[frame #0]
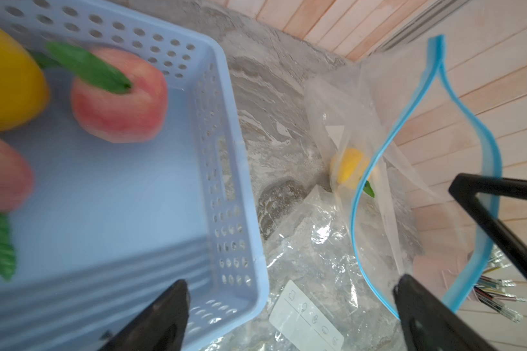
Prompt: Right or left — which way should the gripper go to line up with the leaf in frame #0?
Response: Left

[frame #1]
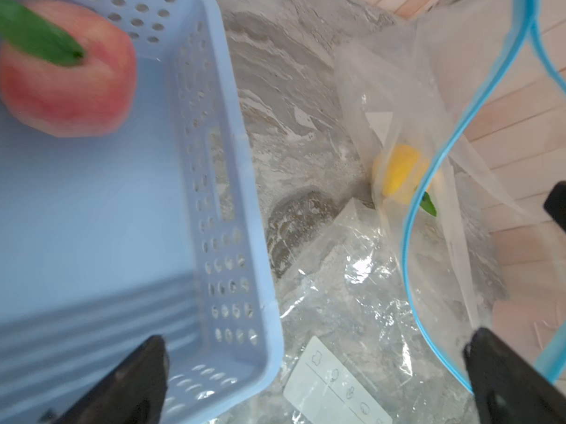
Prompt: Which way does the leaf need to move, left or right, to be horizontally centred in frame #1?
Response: Right

